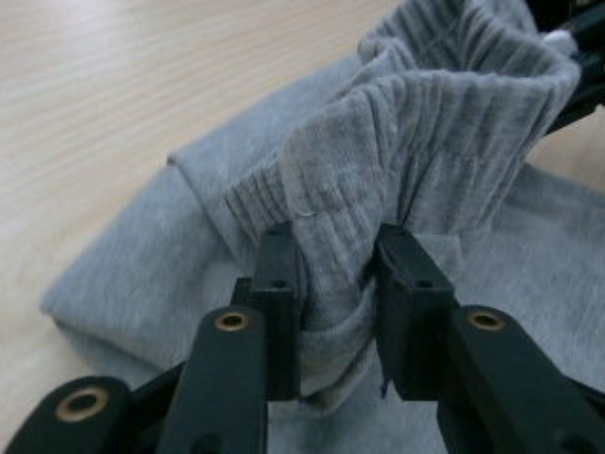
the ribbed waistband at pixel x=428, y=122 range from camera (inches) = 4
distance to point x=220, y=118 minus distance to point x=513, y=133 (inches) = 5
point x=78, y=74 distance from viewpoint (inches) = 9
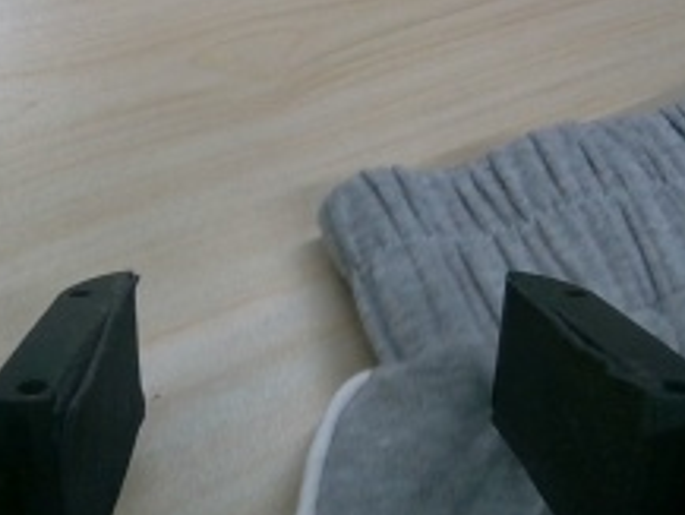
the gathered waistband at pixel x=604, y=191 range from camera (inches) = 7
distance to point x=149, y=232 minus distance to point x=626, y=513 (inches) = 3
point x=560, y=14 distance from viewpoint (inches) = 8
